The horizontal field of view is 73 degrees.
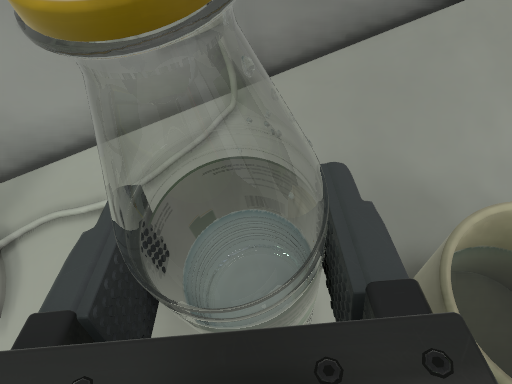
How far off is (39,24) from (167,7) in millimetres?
15

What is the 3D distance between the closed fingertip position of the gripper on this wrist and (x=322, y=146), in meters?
0.174

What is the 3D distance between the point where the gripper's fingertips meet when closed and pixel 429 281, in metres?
0.086

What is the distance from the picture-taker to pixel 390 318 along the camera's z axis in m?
0.064

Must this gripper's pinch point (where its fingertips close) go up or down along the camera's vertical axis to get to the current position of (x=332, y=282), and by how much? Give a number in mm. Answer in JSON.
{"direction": "down", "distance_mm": 19}

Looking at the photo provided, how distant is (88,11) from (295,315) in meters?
0.104

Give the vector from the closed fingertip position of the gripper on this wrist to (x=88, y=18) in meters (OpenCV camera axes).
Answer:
(-0.010, -0.026, -0.095)

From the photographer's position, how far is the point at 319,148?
28.6cm

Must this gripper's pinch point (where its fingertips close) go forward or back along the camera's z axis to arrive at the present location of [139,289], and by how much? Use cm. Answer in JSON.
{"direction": "back", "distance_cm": 2.1}

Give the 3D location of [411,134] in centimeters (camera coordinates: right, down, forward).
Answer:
(12.8, -4.7, 28.3)

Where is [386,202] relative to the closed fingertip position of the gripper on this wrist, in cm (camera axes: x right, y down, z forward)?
(10.4, 0.0, 12.3)

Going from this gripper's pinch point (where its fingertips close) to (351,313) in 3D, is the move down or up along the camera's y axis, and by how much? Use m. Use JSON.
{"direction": "down", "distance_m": 0.021}

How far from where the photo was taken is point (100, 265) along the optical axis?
92 mm

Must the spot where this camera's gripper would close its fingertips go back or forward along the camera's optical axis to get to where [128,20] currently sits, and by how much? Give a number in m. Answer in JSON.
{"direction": "back", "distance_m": 0.095}

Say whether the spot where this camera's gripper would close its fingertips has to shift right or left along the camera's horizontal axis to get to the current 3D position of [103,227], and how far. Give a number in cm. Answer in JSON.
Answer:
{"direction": "left", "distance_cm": 3.8}

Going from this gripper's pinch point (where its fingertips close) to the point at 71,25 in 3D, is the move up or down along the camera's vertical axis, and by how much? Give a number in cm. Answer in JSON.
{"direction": "up", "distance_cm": 2.6}

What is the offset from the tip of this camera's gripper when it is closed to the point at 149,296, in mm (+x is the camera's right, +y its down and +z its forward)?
(-29, 28, -13)

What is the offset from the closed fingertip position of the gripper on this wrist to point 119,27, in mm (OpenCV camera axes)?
(-7, -26, -94)

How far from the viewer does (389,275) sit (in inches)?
3.07
